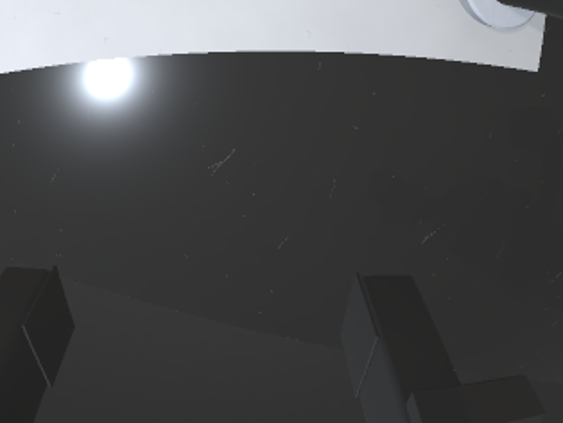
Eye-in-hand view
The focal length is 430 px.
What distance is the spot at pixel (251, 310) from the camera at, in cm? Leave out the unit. 48.7
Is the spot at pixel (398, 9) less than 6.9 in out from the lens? Nope
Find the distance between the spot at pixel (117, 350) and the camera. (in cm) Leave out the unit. 158.3
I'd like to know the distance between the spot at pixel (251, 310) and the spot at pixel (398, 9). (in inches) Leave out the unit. 14.0
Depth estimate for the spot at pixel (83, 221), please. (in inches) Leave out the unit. 16.0
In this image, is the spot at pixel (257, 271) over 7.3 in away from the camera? Yep
